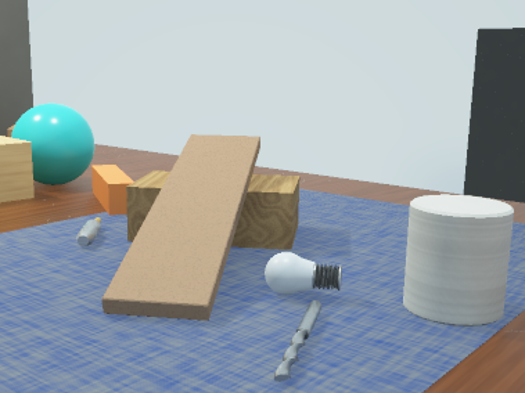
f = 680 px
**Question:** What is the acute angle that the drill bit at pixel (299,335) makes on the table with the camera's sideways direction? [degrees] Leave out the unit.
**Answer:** 77

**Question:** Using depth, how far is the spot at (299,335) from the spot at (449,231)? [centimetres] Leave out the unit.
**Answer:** 7.2

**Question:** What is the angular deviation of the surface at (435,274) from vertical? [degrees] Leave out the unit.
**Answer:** 0

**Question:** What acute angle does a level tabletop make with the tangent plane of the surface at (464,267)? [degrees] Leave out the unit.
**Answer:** 90

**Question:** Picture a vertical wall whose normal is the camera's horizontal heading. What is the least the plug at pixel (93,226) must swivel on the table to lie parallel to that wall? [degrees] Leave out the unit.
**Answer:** 86

